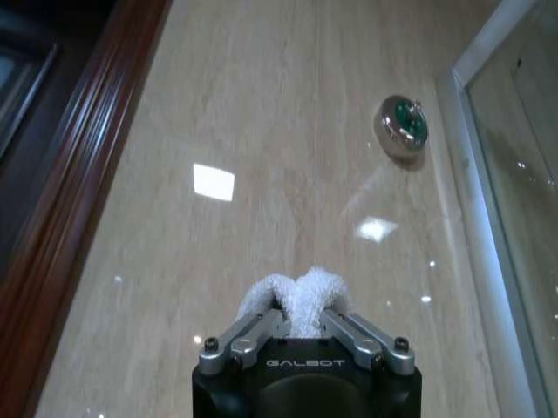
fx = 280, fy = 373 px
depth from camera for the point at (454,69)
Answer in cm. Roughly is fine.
55 cm.
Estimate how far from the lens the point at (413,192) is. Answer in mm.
463 mm.
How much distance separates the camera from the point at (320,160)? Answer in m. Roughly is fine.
0.43 m.
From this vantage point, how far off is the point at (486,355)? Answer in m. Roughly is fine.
0.40 m.
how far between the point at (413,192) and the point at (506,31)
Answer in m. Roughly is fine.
0.25 m.
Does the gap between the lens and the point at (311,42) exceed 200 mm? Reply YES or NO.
YES.
